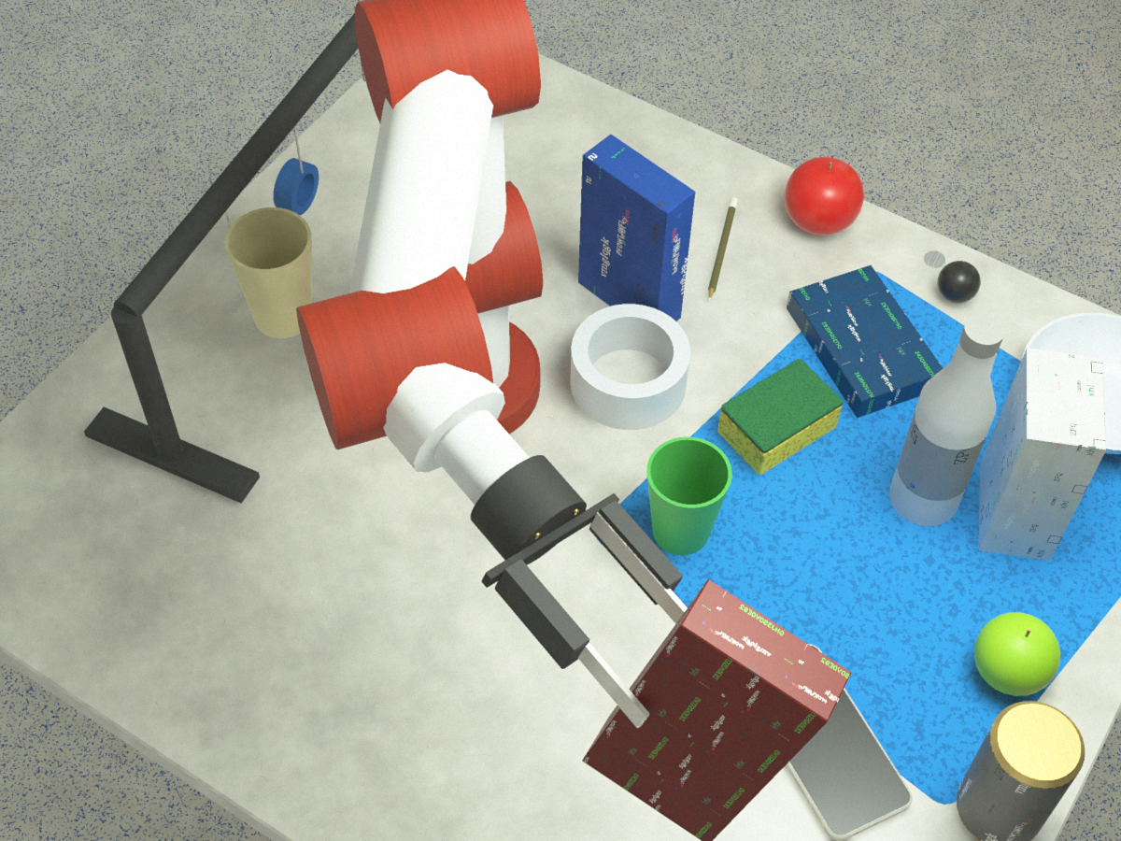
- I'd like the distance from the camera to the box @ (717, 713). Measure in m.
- 0.94 m
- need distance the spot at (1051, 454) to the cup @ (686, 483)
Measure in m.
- 0.30 m
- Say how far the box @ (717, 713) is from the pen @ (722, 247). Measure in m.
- 0.70 m
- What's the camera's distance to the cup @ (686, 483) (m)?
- 1.36 m
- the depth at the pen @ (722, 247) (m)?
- 1.55 m
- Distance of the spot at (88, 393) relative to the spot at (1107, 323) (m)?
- 0.92 m
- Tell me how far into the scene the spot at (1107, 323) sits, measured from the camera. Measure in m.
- 1.47 m
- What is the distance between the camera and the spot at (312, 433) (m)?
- 1.43 m
